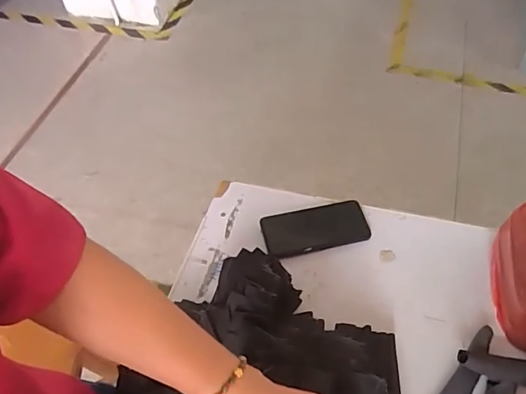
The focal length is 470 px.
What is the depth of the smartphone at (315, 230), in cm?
74.9
